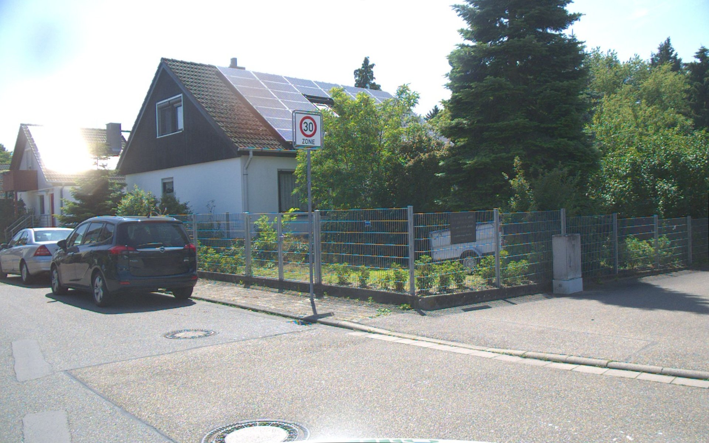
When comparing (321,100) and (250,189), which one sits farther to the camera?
(321,100)

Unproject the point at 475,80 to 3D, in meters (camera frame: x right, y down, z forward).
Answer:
(3.40, -3.87, 17.63)

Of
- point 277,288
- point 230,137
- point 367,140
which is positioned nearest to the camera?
point 277,288

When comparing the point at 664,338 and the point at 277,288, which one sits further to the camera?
the point at 277,288

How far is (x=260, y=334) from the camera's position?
837 cm

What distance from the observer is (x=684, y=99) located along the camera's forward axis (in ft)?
225

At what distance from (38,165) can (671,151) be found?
35.0 m

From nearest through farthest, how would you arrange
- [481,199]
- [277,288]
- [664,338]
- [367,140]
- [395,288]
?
[664,338] → [395,288] → [277,288] → [481,199] → [367,140]

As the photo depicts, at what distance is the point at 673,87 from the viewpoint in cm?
7924

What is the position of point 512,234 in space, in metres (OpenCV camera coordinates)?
(3.46, 0.35, 13.57)

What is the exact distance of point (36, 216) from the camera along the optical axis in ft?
123

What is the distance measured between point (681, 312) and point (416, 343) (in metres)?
4.82

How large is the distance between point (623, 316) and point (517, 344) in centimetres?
293

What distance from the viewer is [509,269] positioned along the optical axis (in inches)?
462

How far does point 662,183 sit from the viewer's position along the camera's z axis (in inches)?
736

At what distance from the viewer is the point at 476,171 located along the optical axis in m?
17.6

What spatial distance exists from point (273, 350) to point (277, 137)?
46.4 ft

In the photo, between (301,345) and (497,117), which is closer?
(301,345)

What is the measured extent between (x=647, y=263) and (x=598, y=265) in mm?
1077

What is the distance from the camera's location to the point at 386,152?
677 inches

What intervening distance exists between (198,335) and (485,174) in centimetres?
1018

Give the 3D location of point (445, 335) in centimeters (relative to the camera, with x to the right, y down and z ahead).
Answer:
(113, 148, 789)

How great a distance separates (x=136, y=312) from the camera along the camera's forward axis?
10559mm
